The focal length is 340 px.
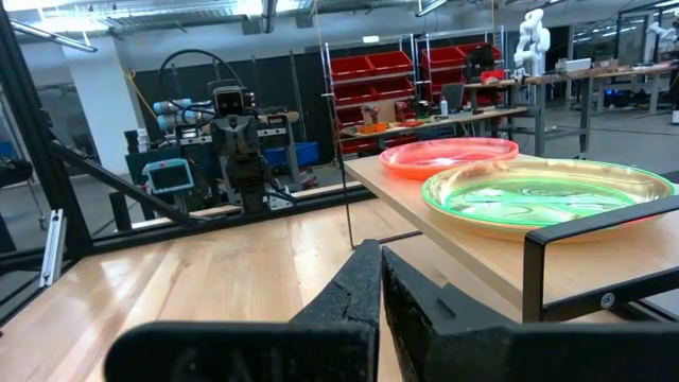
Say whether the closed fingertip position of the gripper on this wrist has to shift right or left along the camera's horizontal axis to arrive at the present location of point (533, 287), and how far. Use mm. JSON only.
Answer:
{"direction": "right", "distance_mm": 78}

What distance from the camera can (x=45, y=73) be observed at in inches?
165.46

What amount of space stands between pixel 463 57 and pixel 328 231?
13.674 feet

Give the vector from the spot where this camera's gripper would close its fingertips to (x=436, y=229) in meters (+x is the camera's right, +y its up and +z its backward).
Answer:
(0.056, -0.007, -0.129)

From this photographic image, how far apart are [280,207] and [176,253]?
0.228 meters

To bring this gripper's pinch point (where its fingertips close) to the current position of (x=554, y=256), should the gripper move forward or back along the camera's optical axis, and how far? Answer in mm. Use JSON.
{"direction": "forward", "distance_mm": 78}

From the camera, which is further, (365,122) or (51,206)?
(365,122)

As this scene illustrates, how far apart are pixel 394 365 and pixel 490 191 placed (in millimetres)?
182

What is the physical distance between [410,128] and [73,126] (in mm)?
4258

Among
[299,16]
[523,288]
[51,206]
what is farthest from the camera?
[299,16]

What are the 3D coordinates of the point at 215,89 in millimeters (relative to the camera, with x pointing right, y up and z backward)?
(-210, 174, -574)

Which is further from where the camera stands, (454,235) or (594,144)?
(594,144)

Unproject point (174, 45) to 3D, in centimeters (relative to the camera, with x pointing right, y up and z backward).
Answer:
(-221.9, 197.1, -453.8)

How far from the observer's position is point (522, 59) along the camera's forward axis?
10.006 feet

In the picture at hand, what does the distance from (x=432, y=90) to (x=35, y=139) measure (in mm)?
4039

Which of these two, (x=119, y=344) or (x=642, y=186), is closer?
(x=119, y=344)

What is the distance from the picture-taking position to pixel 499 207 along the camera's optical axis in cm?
26.4

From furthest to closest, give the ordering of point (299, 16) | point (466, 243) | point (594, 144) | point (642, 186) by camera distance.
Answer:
point (299, 16)
point (594, 144)
point (642, 186)
point (466, 243)

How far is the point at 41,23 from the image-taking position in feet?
13.103

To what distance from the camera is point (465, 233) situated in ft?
0.757

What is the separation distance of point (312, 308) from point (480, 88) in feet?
13.536

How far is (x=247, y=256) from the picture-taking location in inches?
23.23

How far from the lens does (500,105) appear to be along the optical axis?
3566 mm

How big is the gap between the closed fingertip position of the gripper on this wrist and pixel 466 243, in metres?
0.126

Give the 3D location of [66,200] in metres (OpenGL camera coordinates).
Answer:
(-0.530, -0.014, -0.655)

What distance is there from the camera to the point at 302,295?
0.451m

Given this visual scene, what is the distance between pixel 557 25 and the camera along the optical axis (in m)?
4.732
